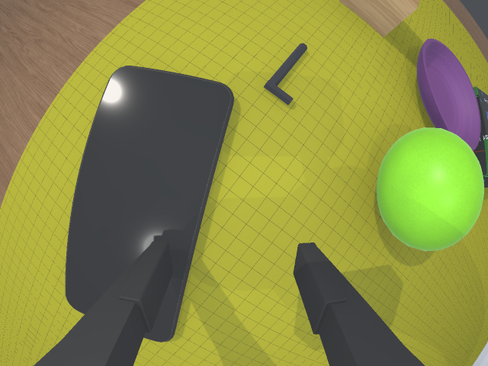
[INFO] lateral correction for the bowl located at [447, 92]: Right
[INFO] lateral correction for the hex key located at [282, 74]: Right
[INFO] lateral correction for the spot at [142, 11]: Left
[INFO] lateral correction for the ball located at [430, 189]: Right
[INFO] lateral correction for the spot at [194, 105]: Left
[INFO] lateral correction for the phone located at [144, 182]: Left
